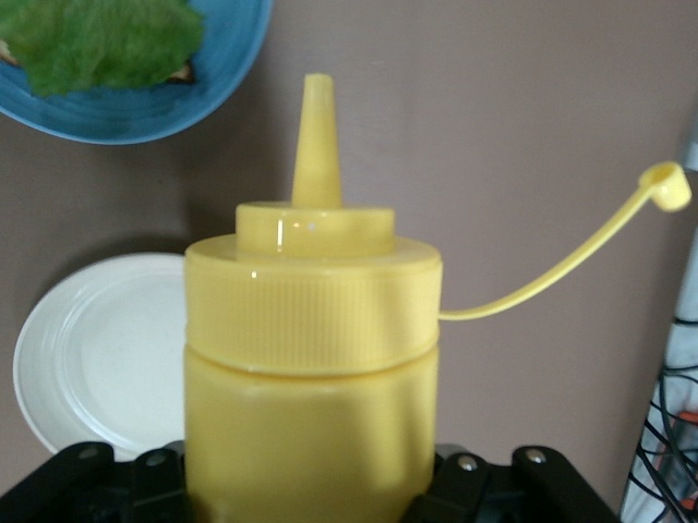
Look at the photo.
### The blue plate at <235, 55> further away than the bottle at <312, 361>?
Options: Yes | No
Yes

### Point <651, 37> further away than point <594, 253>?
Options: No | Yes
No

### Point <591, 207> further away than point <459, 17>?
Options: No | Yes
Yes

### Estimate how far from the lens point <226, 122> is.
Options: 0.29 m | 0.46 m
0.29 m

### How far does the blue plate at <235, 55> sit from point <226, 122>?
Options: 0.07 m | 0.04 m | 0.11 m
0.04 m

### Could you estimate how far point <358, 129> is from the camera?
Options: 0.08 m | 0.58 m | 0.16 m | 0.30 m
0.30 m

### What depth would a depth sensor at the camera report for point <100, 364>?
Options: 0.32 m | 0.57 m
0.32 m

